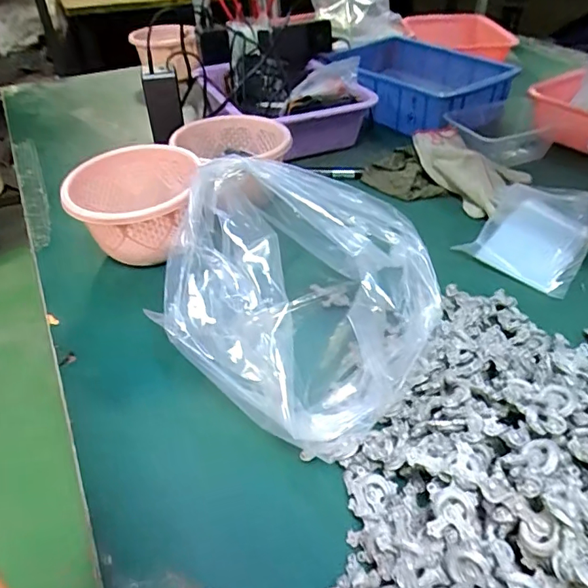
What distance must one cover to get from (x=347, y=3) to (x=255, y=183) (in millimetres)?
813

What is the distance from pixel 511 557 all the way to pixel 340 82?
645 millimetres

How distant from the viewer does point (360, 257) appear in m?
0.329

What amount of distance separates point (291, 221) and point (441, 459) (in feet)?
0.651

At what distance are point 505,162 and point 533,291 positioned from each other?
290 mm

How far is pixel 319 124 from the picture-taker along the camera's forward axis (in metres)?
0.731

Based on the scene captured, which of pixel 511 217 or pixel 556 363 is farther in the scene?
pixel 511 217

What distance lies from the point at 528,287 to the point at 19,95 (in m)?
1.242

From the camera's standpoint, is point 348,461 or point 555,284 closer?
point 348,461

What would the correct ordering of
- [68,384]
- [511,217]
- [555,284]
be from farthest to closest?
1. [511,217]
2. [555,284]
3. [68,384]

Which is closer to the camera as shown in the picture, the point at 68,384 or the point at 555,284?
the point at 68,384

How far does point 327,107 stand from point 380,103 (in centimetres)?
12.9

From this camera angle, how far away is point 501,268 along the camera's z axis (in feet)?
1.748

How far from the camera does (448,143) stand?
0.659 meters

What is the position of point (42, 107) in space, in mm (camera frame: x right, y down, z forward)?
(-590, -437, 1172)

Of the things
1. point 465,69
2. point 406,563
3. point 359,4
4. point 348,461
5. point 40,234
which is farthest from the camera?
point 359,4

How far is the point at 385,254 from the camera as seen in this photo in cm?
33.1

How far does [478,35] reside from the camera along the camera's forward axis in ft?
3.528

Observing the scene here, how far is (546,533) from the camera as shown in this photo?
0.816ft

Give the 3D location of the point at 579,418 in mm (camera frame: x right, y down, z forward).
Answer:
(173, 75, 303)

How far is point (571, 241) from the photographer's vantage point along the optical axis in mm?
539

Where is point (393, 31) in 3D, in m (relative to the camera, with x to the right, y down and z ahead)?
(0.193, -0.506, 0.963)

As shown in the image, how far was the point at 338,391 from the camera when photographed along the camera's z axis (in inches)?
15.42
